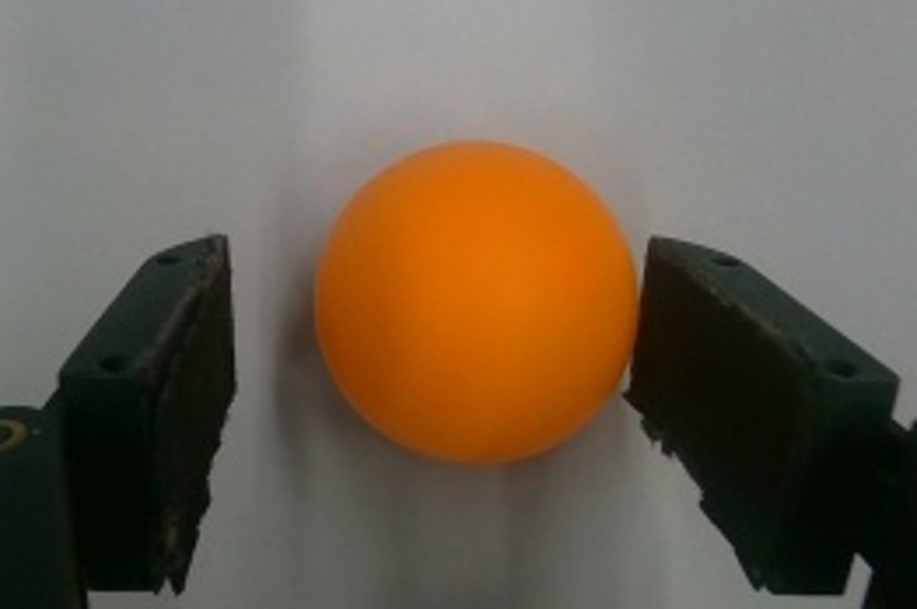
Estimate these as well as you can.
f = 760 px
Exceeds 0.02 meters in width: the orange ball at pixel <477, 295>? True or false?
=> true
